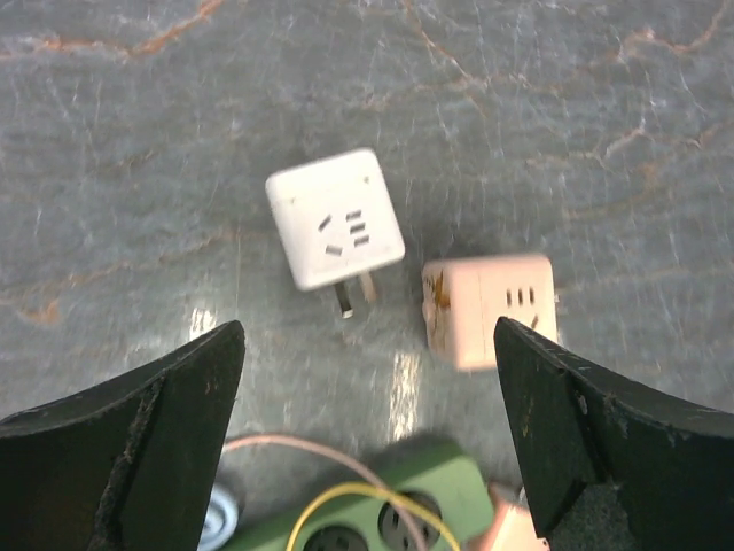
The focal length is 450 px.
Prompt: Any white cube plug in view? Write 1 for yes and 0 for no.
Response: 1

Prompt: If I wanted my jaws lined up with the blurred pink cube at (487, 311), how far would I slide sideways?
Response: right by 0.060 m

